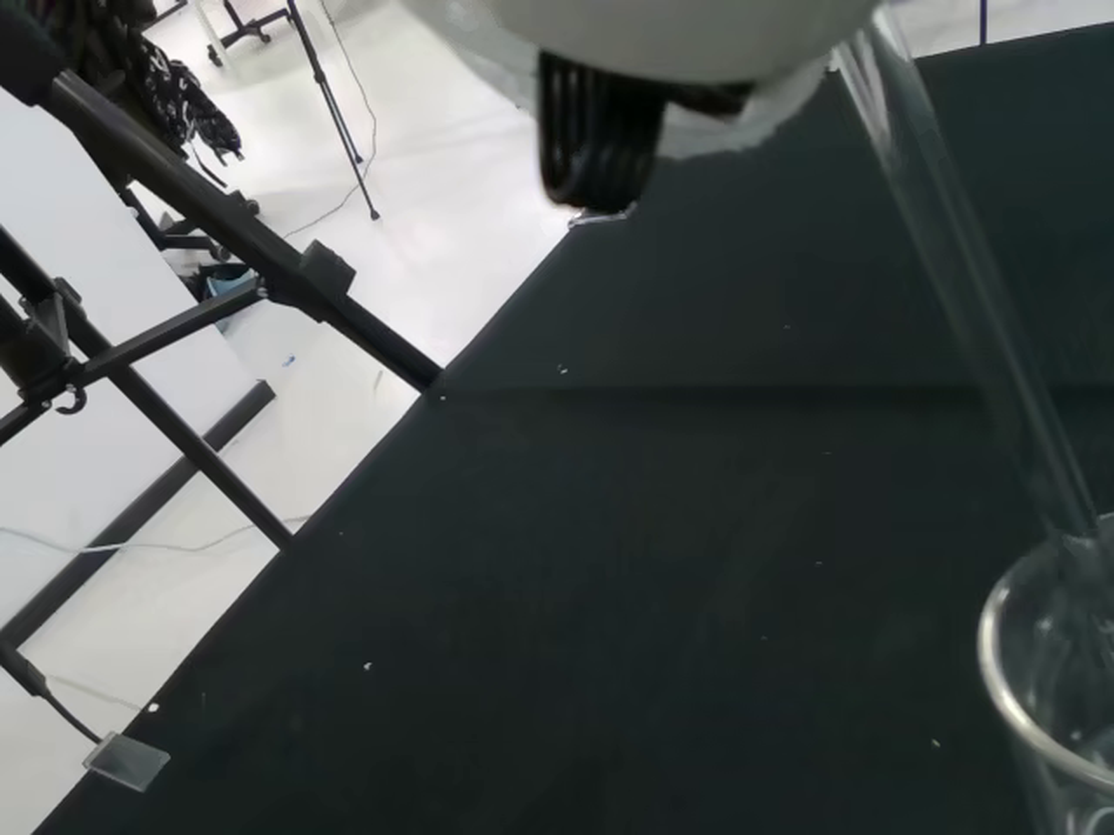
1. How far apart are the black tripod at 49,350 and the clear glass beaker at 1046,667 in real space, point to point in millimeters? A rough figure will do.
around 587 mm
